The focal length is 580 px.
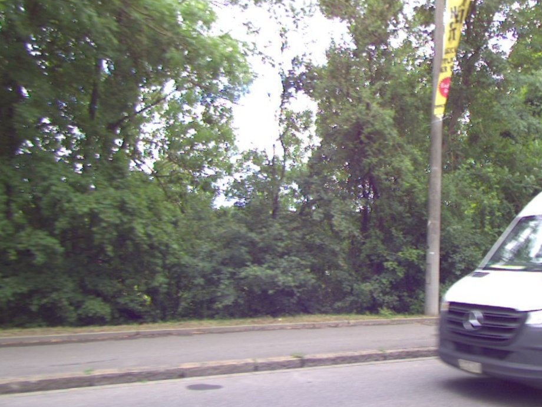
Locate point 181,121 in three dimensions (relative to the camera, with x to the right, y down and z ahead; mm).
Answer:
(-2593, -2294, 17614)

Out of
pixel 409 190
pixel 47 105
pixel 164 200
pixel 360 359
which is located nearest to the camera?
pixel 360 359

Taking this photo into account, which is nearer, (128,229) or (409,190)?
(128,229)

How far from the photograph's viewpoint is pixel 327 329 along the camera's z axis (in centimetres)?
956

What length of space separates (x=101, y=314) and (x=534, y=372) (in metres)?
7.65

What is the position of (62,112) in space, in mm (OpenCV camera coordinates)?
(-3606, -1500, 10597)

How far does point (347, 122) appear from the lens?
37.0 feet

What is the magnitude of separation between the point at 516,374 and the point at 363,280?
18.8ft

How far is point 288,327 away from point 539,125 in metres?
8.89

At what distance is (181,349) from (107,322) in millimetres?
2271

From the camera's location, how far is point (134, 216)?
398 inches

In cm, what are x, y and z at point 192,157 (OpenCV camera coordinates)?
(-218, -120, 1670)

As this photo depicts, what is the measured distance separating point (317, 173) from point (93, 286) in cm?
496

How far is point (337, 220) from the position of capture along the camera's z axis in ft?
37.7

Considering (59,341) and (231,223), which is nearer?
(59,341)

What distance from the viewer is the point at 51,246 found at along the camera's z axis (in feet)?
31.5

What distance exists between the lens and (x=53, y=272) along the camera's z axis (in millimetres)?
10155

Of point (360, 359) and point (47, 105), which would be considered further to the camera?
point (47, 105)

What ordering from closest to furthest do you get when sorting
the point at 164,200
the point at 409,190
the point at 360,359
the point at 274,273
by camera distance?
the point at 360,359, the point at 274,273, the point at 164,200, the point at 409,190

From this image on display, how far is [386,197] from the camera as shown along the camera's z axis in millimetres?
13320

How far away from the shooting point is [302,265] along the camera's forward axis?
11.2 m

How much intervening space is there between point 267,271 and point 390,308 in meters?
3.22

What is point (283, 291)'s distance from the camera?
11712 millimetres
